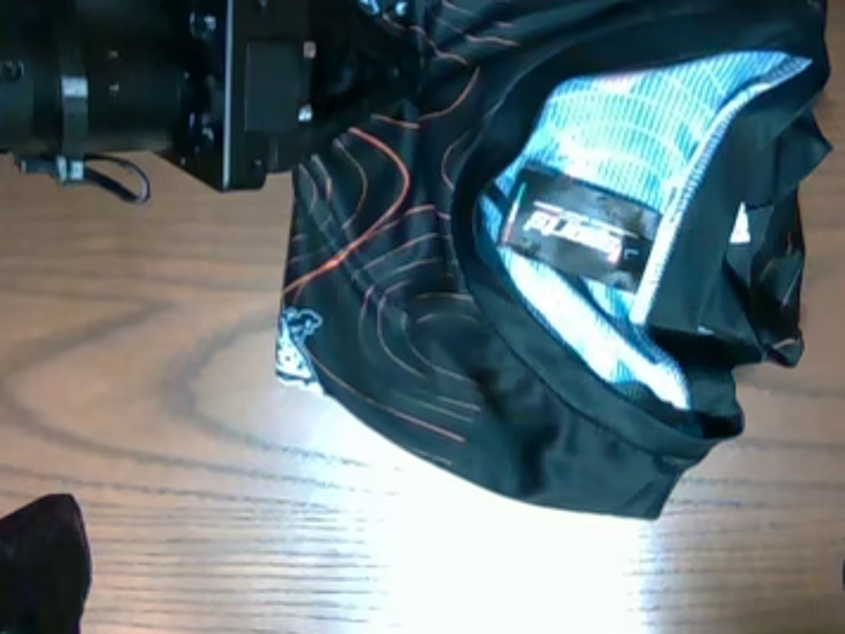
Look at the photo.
What's the actual width across the dark label? Roughly is fine. Don't use digits. Answer: three centimetres
What's the range from the camera to the dark label? Roughly is fine. Don't use digits. Answer: twenty-nine centimetres
Longest side of the dark label — how long? Roughly is fine. Don't use digits. Answer: five centimetres
